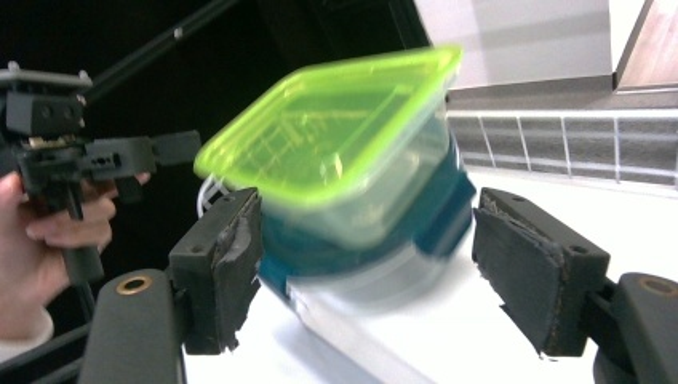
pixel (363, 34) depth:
1328 millimetres
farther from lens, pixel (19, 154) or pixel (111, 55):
pixel (111, 55)
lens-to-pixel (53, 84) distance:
280 millimetres
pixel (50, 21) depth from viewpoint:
884 millimetres
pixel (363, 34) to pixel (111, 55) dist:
848 millimetres
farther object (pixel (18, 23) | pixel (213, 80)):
pixel (213, 80)
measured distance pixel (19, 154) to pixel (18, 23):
957 millimetres
